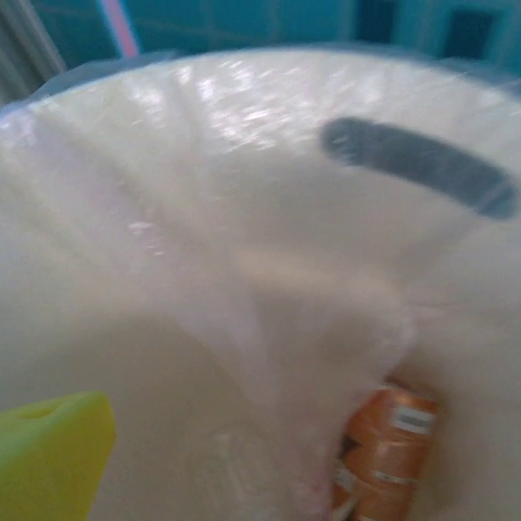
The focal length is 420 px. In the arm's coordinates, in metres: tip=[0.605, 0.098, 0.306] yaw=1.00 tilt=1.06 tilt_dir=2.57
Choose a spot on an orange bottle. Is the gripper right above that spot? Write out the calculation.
Orange bottle: pixel (385, 450)
Going straight down, the gripper lands at: (319, 500)
Gap right in the picture ≈ 0.043 m
Gap up in the picture ≈ 0.026 m
Picture right, in the arm's axes = (cos(yaw), sin(yaw)) = (cos(1.00), sin(1.00)) = (0.540, 0.841)
Picture up, in the arm's axes = (-sin(yaw), cos(yaw)) = (-0.841, 0.540)
Move = gap right × picture right + gap up × picture up = 0.043 × (0.540, 0.841) + 0.026 × (-0.841, 0.540) = (0.001, 0.050) m
Goal = tip + move = (0.605, 0.098) + (0.001, 0.050) = (0.606, 0.148) m
Length of the move = √(0.001² + 0.050²) = 0.050 m
Lined up (within 0.02 m)? 0.050 ≥ 0.02, so no
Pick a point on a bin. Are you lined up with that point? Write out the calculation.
Bin: pixel (185, 217)
Going straight down, the gripper lands at: (319, 500)
Gap right in the picture ≈ -0.067 m
Gap up in the picture ≈ 0.108 m
Picture right, in the arm's axes = (cos(yaw), sin(yaw)) = (cos(1.00), sin(1.00)) = (0.540, 0.841)
Picture up, in the arm's axes = (-sin(yaw), cos(yaw)) = (-0.841, 0.540)
Move = gap right × picture right + gap up × picture up = -0.067 × (0.540, 0.841) + 0.108 × (-0.841, 0.540) = (-0.127, 0.002) m
Goal = tip + move = (0.605, 0.098) + (-0.127, 0.002) = (0.478, 0.100) m
Length of the move = √((-0.127)² + 0.002²) = 0.127 m
Lined up (within 0.02 m)? 0.127 ≥ 0.02, so no
